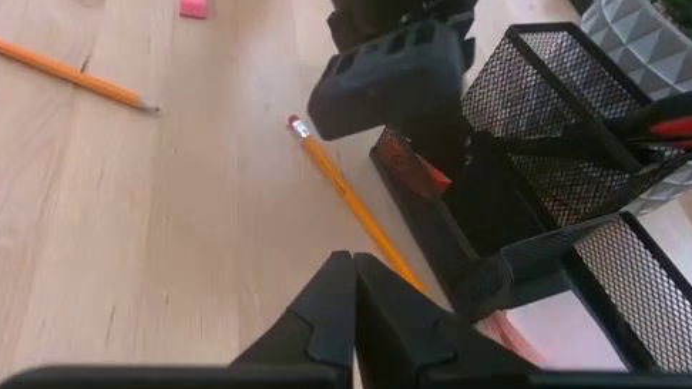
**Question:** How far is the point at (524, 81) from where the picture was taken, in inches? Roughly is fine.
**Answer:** Around 10 inches.

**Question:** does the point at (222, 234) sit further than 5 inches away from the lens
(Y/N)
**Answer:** Y

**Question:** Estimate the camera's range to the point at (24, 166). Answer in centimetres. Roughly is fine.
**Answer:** About 23 centimetres.

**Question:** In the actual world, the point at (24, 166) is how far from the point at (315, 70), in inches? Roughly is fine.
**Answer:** I'd say 8 inches.

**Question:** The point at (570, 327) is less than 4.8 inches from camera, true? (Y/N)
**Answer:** N

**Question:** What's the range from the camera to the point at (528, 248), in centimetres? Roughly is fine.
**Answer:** Close to 25 centimetres.

